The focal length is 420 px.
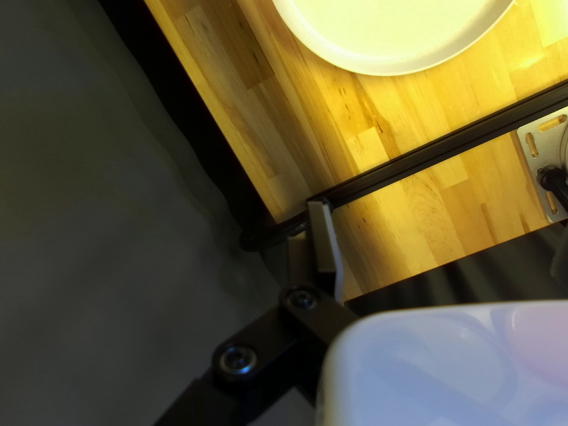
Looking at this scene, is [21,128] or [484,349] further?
[21,128]

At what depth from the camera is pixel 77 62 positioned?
462 millimetres

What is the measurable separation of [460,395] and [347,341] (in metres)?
0.019

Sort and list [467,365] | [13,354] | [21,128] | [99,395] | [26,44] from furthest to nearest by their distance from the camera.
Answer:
[26,44], [21,128], [99,395], [13,354], [467,365]

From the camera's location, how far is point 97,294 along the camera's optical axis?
0.352 meters

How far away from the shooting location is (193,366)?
424 mm

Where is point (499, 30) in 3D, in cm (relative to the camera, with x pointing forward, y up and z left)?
(42.1, 17.8, -21.1)

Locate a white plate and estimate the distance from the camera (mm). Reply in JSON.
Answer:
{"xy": [391, 29], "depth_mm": 424}

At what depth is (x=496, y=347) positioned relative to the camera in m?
0.071

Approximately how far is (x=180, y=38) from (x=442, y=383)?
1.481ft

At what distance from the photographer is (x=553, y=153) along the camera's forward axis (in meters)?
0.468

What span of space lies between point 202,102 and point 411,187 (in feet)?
0.858

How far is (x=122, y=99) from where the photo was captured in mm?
514

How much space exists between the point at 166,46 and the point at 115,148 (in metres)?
0.125

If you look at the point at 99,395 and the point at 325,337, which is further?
the point at 99,395

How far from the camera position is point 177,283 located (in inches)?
18.01

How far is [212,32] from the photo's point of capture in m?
0.437

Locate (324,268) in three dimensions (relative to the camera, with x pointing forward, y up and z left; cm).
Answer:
(10.8, -1.4, -1.0)
